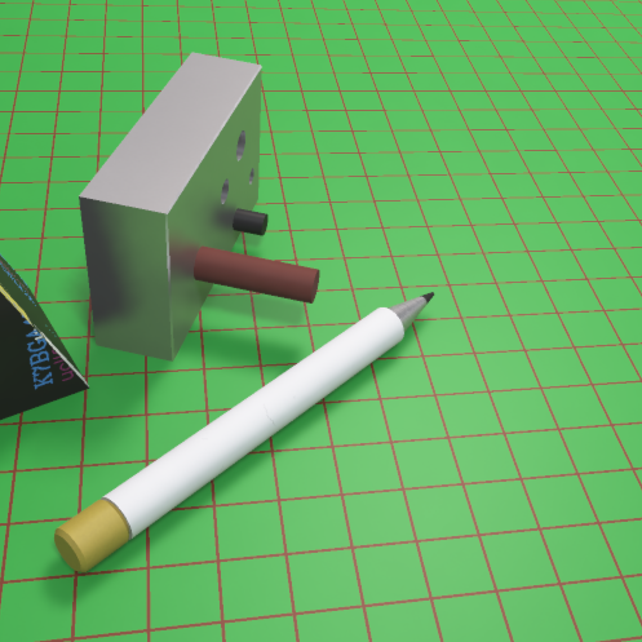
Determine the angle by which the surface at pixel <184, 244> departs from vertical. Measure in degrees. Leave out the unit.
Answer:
0
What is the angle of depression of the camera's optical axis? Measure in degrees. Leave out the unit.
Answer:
42
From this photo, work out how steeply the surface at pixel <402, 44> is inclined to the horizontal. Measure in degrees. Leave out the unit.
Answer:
0
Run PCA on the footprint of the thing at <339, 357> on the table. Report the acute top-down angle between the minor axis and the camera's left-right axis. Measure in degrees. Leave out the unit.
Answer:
40
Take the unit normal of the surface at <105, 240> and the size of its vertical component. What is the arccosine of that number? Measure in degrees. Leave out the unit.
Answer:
90
